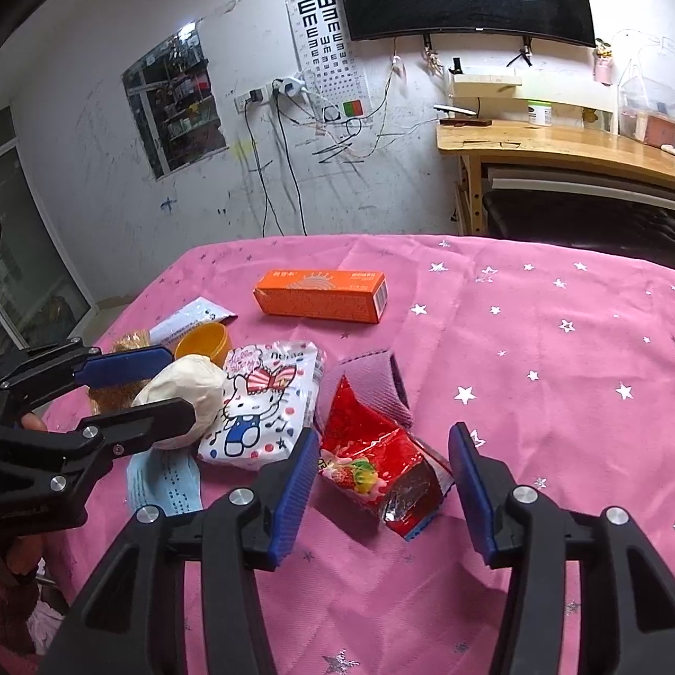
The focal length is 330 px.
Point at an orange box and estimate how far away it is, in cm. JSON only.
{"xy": [321, 298], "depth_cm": 20.6}
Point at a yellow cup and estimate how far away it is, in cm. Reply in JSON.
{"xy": [205, 340], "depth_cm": 20.6}
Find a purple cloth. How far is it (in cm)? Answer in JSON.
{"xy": [374, 380], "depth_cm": 15.5}
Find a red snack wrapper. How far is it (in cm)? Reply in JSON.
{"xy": [380, 464], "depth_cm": 11.7}
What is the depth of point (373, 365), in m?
0.16
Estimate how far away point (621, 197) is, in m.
0.59
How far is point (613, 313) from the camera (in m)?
0.18
